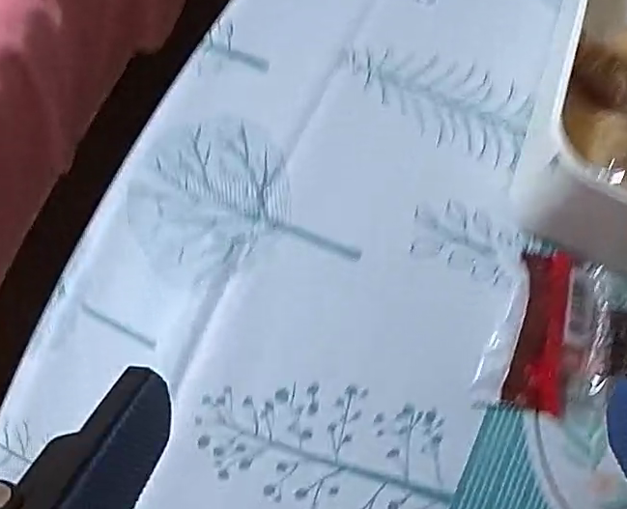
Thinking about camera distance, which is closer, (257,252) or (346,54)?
(257,252)

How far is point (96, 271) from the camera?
296mm

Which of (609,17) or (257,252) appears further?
(609,17)

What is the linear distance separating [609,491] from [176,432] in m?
0.222

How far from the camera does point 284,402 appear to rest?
0.919 ft

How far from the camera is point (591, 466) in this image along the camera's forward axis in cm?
27.2

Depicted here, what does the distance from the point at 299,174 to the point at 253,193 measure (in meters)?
0.027

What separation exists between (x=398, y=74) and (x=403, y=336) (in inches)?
6.10

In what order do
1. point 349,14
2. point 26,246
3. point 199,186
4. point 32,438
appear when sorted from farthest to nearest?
point 26,246 > point 349,14 > point 199,186 > point 32,438

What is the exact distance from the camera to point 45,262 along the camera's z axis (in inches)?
31.33

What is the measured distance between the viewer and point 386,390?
0.283 m

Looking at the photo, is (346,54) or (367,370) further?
(346,54)

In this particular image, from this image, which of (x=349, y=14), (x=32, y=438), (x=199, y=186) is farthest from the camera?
(x=349, y=14)

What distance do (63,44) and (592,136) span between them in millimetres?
534

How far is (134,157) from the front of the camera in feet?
1.037

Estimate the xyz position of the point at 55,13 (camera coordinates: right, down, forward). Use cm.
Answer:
(-27.5, -24.4, 54.3)

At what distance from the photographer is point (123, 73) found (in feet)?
2.612

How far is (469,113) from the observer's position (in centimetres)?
33.3

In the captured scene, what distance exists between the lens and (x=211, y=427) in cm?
27.5

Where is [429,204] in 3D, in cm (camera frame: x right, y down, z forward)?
(6.2, -2.7, 31.4)

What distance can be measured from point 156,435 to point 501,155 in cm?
27.2

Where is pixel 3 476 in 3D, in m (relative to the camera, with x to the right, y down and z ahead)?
(-0.160, 0.114, 0.260)

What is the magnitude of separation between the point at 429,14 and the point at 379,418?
0.249 m
